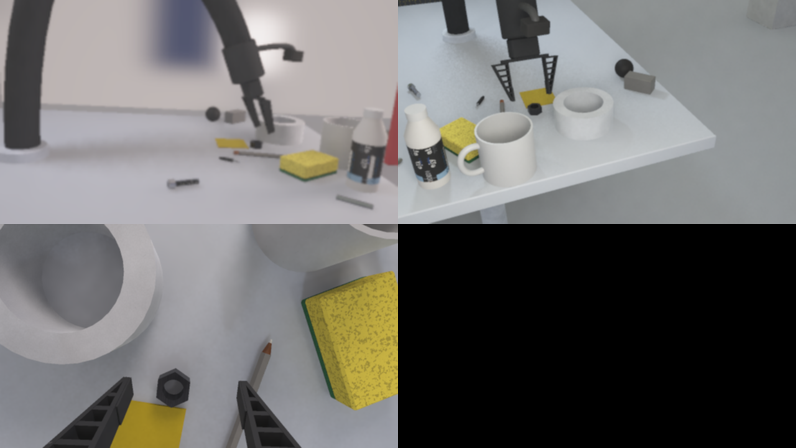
How much distance separates the camera from the nut at (171, 397)?
Approximately 18.6cm
From the camera's viewpoint, is the tile at (150, 427) closer in than point (272, 233)?
No
Between point (45, 320) and the pencil at (255, 385), which is further from where the shot was taken?
The pencil at (255, 385)
Say the depth of the sponge at (357, 338).
Approximately 17.0cm
Compute the depth of point (353, 285) in camera coordinates.
Approximately 16.8cm
